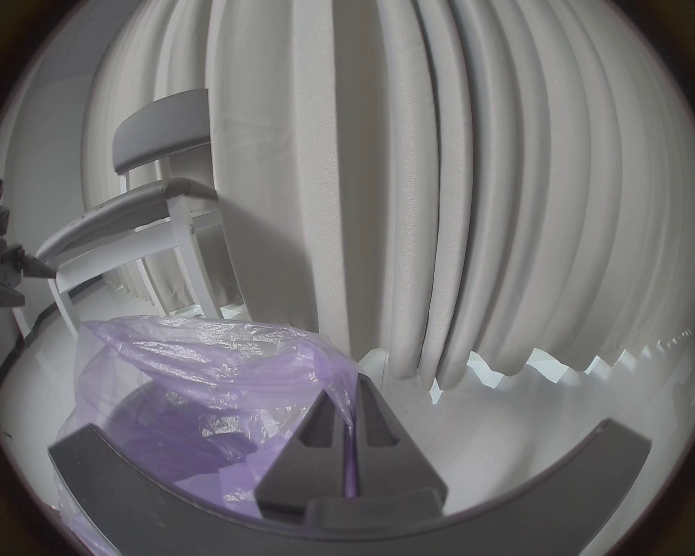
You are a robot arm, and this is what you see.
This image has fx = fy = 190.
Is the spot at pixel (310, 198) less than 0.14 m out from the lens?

No.

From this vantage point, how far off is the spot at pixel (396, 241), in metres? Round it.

0.27 m, roughly.

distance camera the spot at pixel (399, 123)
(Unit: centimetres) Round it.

Estimated at 19 cm.

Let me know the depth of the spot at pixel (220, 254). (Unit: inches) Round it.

About 23 in from the camera.

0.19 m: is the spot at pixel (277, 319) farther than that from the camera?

Yes.

